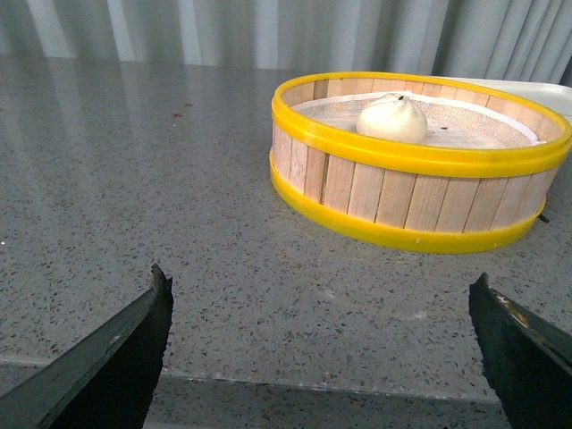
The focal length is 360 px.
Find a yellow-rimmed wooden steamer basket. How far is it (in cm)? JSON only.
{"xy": [394, 194], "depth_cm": 20.6}
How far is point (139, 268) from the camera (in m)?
0.199
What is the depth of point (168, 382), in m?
0.148
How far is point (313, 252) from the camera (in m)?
0.219
